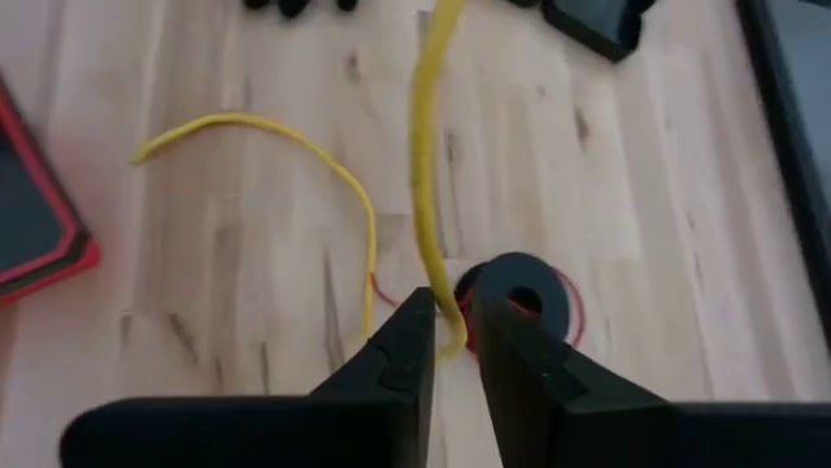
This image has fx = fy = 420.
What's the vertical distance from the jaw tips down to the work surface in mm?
156

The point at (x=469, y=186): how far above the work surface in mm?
0

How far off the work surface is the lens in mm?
259

